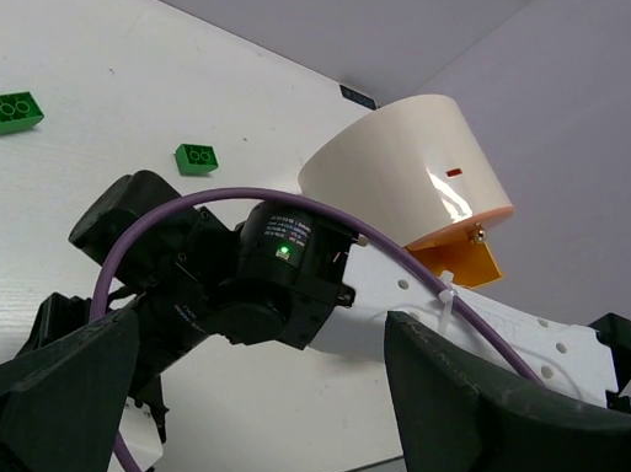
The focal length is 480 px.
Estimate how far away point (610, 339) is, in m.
0.301
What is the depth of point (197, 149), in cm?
63.0
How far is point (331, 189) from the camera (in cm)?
62.1
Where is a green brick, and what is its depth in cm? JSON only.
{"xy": [10, 113], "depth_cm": 49.1}
